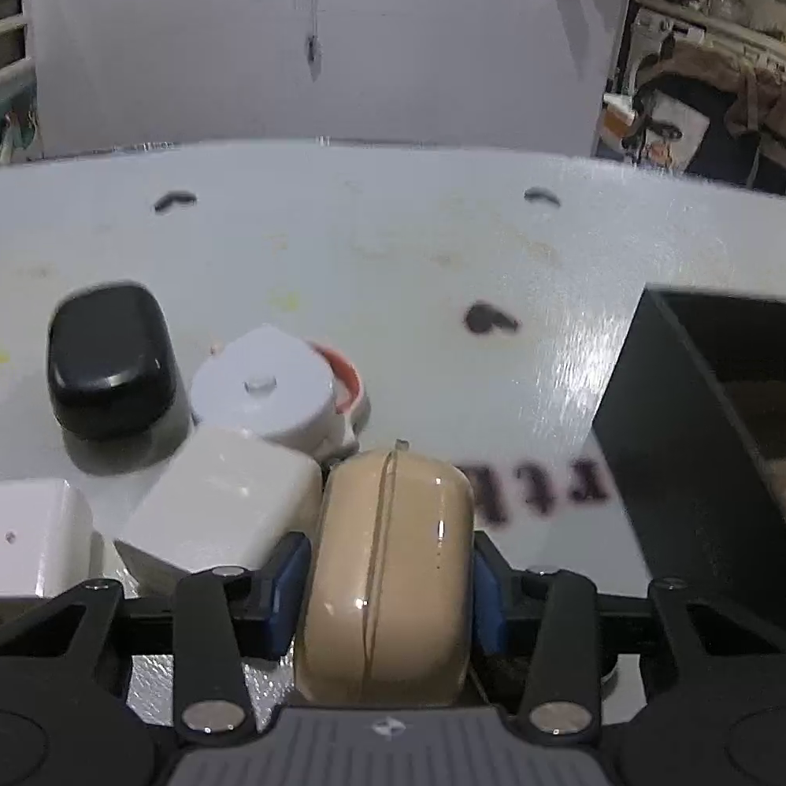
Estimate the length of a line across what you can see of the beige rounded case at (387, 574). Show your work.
True size ≈ 3.4 cm
Edges: (311, 573), (471, 577)
Size in pixels = √((471 - 311)² + (577 - 573)²) = 160 px
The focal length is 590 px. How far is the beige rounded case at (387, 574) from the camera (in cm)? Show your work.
Distance from the camera = focal length · true size / size in pixels = 590 · 3.4 / 160 = 12.5 cm
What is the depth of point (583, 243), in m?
0.350
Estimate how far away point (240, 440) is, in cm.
17.7
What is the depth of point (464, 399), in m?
0.238
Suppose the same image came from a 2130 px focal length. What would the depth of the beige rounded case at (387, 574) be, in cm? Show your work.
Distance from the camera = focal length · true size / size in pixels = 2130 · 3.4 / 160 = 45.3 cm
